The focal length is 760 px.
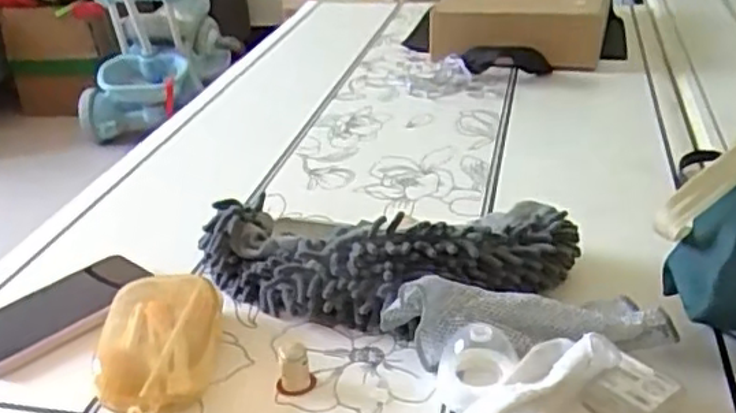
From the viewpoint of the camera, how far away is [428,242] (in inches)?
24.52

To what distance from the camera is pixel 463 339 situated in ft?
1.771

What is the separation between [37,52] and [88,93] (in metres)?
0.258

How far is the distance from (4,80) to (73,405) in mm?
2126

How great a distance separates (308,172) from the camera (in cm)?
91.6

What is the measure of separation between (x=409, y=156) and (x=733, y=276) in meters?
0.486

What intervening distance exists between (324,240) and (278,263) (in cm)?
4.5

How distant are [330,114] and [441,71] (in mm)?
233

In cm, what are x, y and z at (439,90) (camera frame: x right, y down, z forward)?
(10.6, -16.9, 113.7)

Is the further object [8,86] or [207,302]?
[8,86]

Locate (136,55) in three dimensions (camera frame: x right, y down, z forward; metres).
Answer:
(-0.629, -0.407, 2.120)

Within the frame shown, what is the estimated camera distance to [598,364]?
52.1 centimetres

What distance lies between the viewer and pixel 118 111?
216.1 cm

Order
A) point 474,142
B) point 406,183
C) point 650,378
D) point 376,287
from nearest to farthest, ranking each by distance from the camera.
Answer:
point 650,378
point 376,287
point 406,183
point 474,142

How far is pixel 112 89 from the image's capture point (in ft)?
6.803

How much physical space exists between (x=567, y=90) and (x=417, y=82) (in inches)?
8.64

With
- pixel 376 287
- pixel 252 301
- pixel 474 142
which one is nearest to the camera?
pixel 376 287

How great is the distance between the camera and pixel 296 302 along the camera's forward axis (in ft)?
2.074

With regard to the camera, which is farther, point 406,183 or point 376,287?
point 406,183

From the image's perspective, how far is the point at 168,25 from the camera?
2.087 meters

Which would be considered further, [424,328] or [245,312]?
[245,312]

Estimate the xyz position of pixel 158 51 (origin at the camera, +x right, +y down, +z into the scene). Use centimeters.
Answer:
(-56.7, -41.6, 211.0)

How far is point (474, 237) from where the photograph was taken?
0.628 meters
